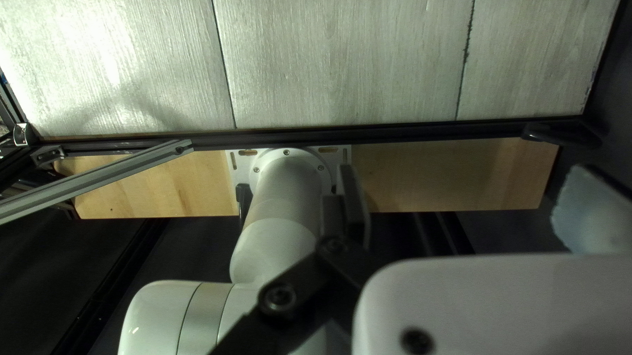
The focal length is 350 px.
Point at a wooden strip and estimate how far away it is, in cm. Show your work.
Position in the image: (536, 37)
Edges: (466, 59), (598, 59)
Span in the image = 598 - 466 = 132 px
True span ≈ 15.5 cm
Depth = focal length × true span / span in the image = 350 × 15.5 / 132 = 41.1 cm
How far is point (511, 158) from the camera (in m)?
0.500
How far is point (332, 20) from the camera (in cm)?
42.0
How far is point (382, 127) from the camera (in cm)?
48.5
